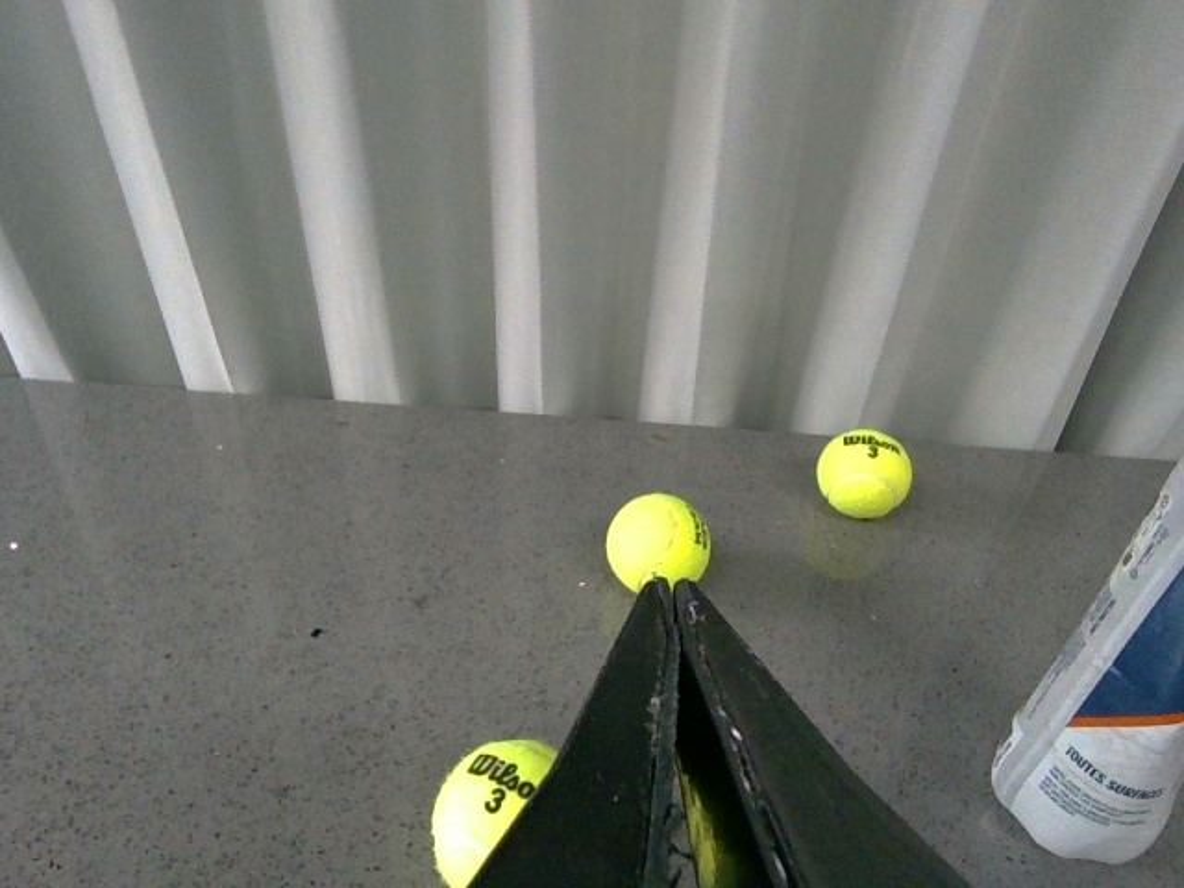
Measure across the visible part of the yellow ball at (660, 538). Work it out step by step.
Physical span ≈ 6.4 cm
Edge pixels: (607, 549), (707, 530)
Span in the image = sqrt((707 - 607)^2 + (549 - 530)^2) = 102 px
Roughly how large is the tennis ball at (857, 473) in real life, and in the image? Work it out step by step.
Physical span ≈ 6.7 cm
Edge pixels: (818, 473), (911, 473)
Span in the image = 911 - 818 = 93 px
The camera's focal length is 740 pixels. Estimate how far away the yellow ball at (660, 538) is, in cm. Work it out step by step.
Distance = focal length * physical span / span in the image = 740 * 6.4 / 102 = 46.4 cm
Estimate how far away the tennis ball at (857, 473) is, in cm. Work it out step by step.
Distance = focal length * physical span / span in the image = 740 * 6.7 / 93 = 53.3 cm
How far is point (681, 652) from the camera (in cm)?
8.3
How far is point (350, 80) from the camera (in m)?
0.53
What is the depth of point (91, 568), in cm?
48.1
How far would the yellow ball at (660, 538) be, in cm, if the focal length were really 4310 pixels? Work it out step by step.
Distance = focal length * physical span / span in the image = 4310 * 6.4 / 102 = 270.4 cm
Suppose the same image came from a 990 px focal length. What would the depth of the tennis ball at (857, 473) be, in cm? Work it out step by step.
Distance = focal length * physical span / span in the image = 990 * 6.7 / 93 = 71.3 cm
